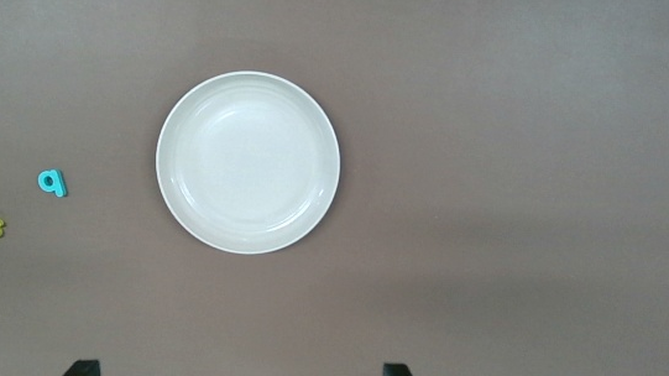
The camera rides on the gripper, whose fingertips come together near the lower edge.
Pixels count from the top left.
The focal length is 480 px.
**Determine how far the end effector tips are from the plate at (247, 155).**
38.7 cm

